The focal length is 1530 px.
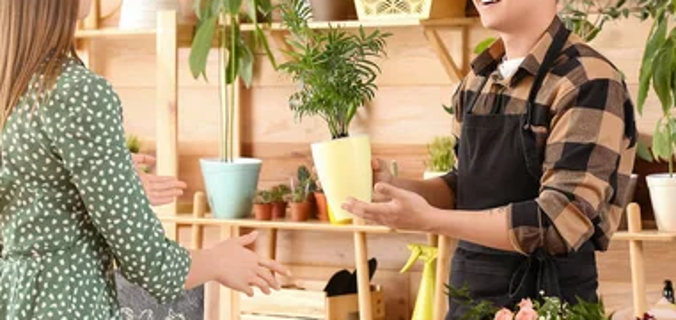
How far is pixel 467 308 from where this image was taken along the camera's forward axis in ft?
9.31

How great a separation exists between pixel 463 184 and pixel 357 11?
4.14 ft

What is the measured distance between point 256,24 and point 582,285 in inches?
63.3

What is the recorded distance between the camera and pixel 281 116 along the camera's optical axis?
4553mm

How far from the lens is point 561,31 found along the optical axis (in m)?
2.88

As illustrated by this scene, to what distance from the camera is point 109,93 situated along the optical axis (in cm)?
197

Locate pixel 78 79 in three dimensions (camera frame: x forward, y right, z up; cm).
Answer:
(196, -33, 10)

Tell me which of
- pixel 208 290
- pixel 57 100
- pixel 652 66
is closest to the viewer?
pixel 57 100

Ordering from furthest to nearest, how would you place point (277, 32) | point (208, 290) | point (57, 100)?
1. point (277, 32)
2. point (208, 290)
3. point (57, 100)

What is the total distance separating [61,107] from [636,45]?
7.77ft

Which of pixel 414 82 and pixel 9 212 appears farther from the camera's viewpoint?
pixel 414 82

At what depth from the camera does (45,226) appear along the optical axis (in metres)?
1.98

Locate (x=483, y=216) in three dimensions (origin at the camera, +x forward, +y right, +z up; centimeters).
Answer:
(273, 26, -10)

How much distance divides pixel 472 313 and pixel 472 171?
54cm

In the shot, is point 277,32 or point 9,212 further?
point 277,32

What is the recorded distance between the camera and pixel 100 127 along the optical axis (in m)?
1.94

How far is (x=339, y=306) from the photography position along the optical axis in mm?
4161

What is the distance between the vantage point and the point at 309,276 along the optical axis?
455cm

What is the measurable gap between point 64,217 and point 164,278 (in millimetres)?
156

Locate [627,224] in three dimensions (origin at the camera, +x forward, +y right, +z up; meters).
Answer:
(3.93, 0.74, -0.17)

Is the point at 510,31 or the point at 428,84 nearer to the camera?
the point at 510,31

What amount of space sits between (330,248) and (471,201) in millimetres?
1600

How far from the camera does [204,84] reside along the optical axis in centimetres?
468
